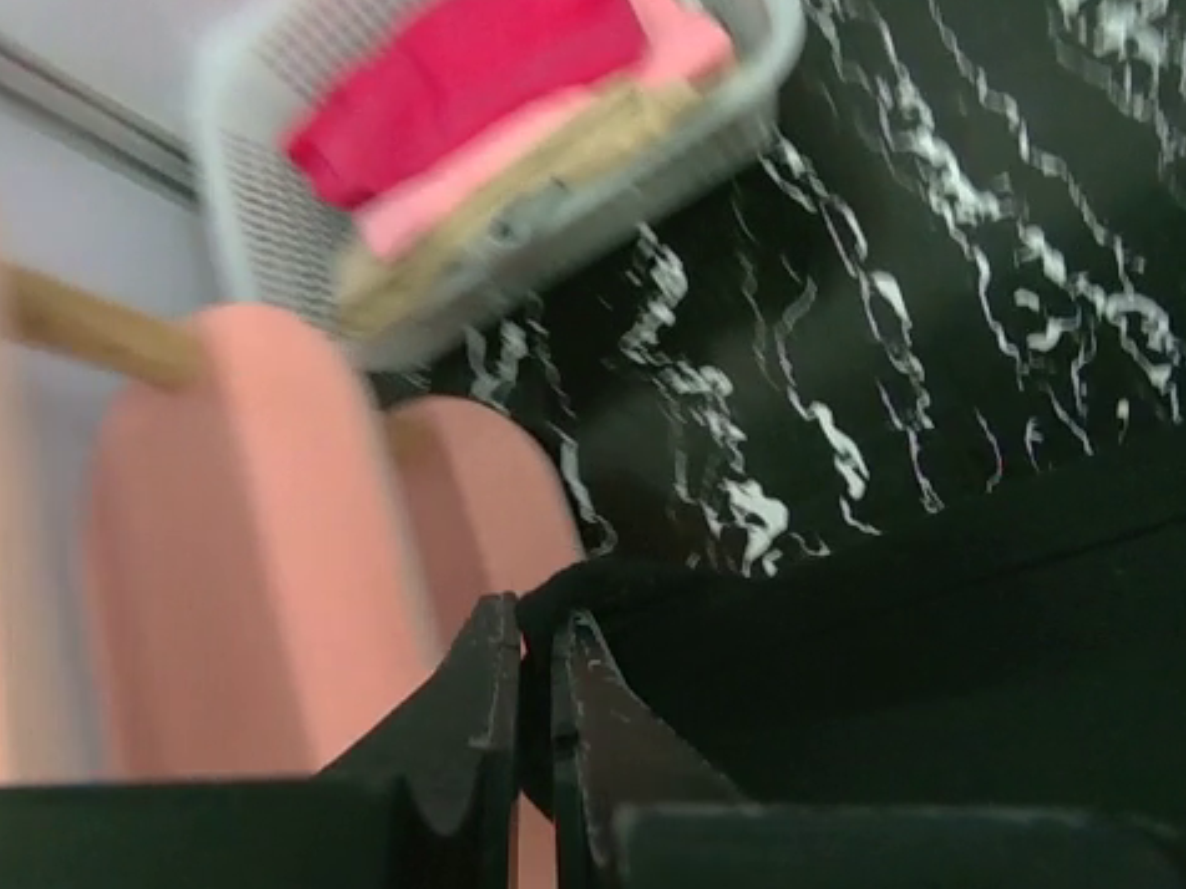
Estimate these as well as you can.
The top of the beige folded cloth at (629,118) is 13 centimetres above the table.
